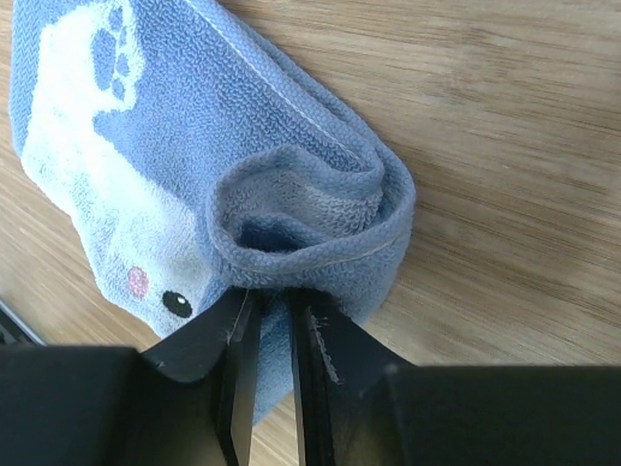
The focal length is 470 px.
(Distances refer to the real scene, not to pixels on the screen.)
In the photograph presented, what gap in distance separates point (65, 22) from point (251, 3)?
80mm

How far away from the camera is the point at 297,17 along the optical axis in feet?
0.414

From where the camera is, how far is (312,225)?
4.86 inches

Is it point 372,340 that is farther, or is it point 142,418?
point 372,340

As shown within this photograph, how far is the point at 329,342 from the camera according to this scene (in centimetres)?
8.8

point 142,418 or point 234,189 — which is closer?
point 142,418

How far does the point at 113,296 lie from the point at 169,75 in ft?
0.327

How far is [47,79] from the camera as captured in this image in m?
0.184

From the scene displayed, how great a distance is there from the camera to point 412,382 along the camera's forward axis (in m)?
0.035

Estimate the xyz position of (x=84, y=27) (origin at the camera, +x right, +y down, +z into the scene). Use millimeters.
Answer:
(-80, -73, 159)

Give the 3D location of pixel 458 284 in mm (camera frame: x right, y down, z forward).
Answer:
(39, 13, 127)

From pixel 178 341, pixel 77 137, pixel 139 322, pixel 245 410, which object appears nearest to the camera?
pixel 178 341

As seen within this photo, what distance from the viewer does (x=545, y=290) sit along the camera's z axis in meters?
0.113

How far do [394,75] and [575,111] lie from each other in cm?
4.1

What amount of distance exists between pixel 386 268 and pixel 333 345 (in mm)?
40

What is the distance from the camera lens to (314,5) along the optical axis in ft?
0.399

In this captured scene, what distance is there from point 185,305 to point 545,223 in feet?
0.430

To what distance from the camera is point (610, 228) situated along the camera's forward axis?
0.100m

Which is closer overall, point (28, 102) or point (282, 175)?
point (282, 175)

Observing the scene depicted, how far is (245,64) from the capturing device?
0.129 metres

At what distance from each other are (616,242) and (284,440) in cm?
16.2

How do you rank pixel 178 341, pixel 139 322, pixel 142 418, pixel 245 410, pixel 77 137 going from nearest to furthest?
pixel 142 418
pixel 178 341
pixel 245 410
pixel 77 137
pixel 139 322

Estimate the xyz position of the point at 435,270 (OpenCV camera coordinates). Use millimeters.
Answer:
(34, 10, 130)
